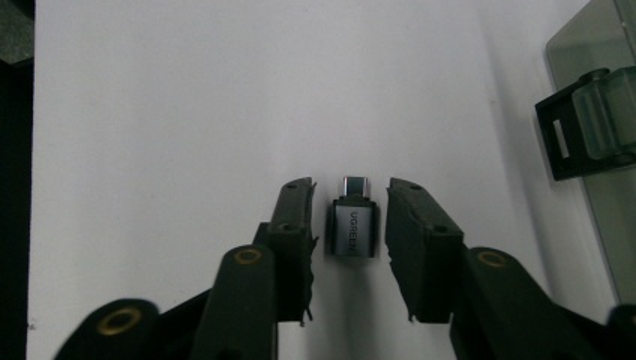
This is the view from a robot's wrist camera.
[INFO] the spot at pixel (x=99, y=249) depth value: 0.12 m.
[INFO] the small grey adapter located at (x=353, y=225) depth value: 0.11 m.
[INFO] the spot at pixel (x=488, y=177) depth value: 0.11 m.
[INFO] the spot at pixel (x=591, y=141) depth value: 0.09 m.
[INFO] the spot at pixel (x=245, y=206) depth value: 0.12 m.
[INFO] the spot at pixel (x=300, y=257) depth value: 0.07 m.
